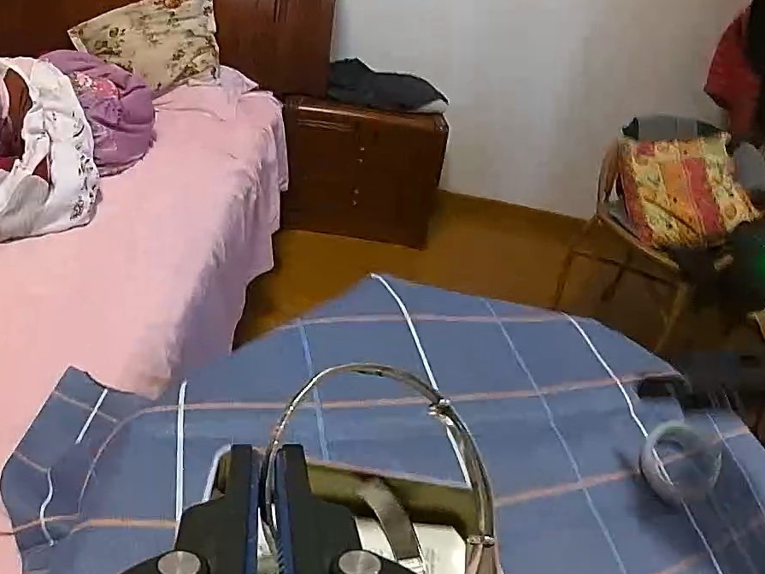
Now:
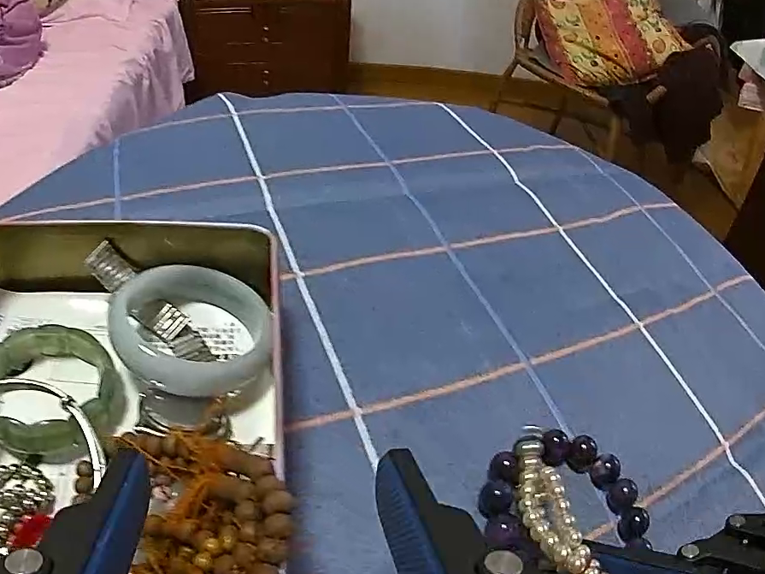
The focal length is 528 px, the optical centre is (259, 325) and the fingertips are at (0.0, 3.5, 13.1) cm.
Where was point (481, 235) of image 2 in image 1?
[607, 472]
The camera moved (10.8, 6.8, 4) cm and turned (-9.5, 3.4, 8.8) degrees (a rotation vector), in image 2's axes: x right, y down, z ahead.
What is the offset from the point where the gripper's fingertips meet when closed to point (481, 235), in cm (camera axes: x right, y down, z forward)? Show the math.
In image 1: (607, 472)
Lens distortion: too large to triangulate
Depth ≈ 29.4 cm
Right of the camera ≈ 13.3 cm
Down from the camera ≈ -5.4 cm
From the fingertips = (right, down, depth) - fingertips = (13.3, -5.4, 29.4) - (0.0, 3.5, 13.1) = (13.3, -8.9, 16.3) cm
Would closing now pinch that exact spot? no
